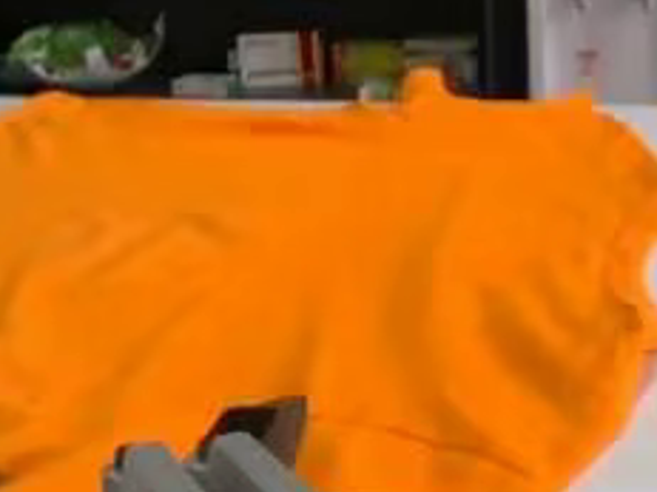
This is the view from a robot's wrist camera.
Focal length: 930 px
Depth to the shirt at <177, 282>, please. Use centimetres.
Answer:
Approx. 49.2 centimetres
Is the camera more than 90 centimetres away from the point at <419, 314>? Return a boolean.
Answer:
False
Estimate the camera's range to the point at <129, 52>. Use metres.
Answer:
Approx. 2.146 metres
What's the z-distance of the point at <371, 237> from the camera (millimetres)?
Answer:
Approx. 513 millimetres
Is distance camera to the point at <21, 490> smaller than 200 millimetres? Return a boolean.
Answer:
False
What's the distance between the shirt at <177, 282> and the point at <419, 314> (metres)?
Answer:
Approx. 0.135 metres
